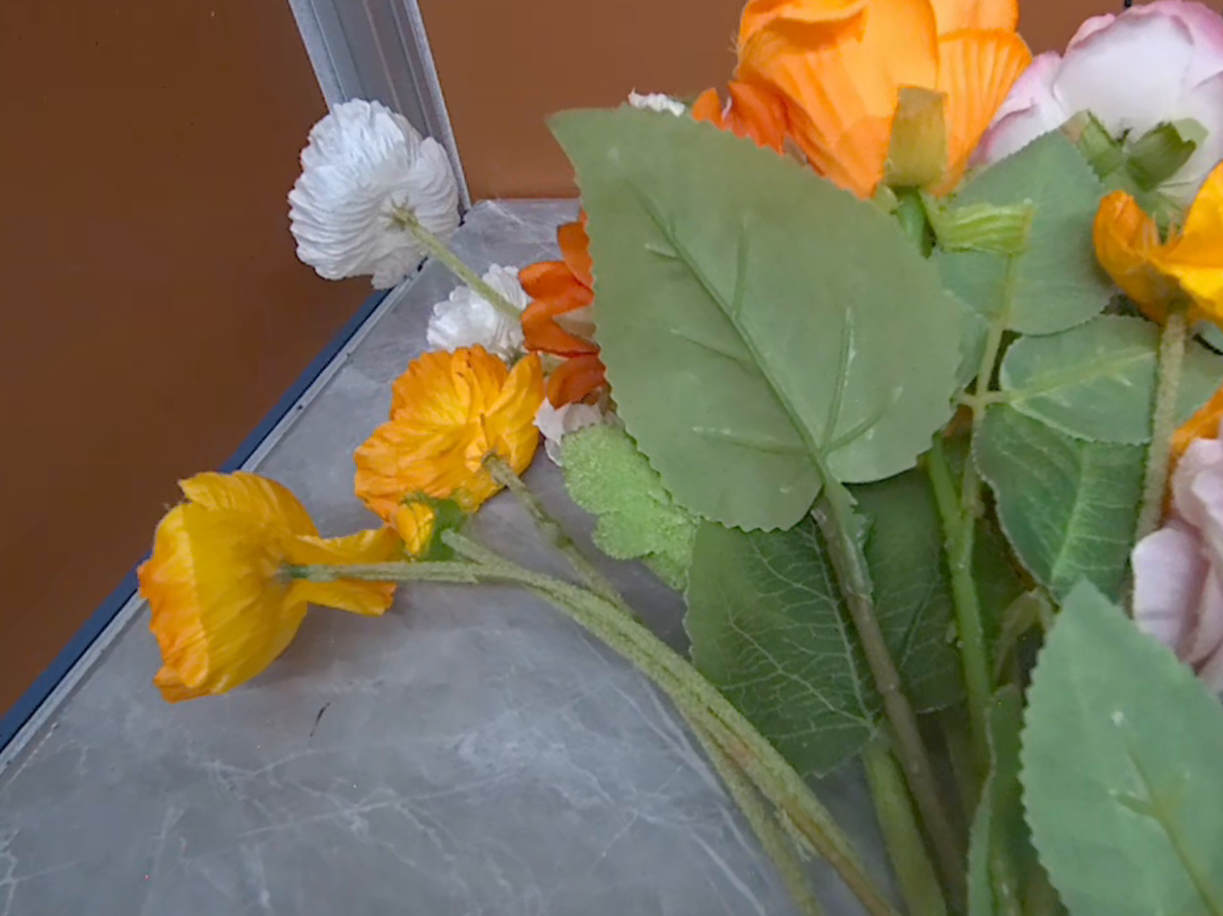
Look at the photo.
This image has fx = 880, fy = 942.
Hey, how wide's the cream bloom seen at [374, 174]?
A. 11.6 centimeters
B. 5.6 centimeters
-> B. 5.6 centimeters
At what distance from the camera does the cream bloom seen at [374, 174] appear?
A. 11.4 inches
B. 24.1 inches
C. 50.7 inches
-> A. 11.4 inches
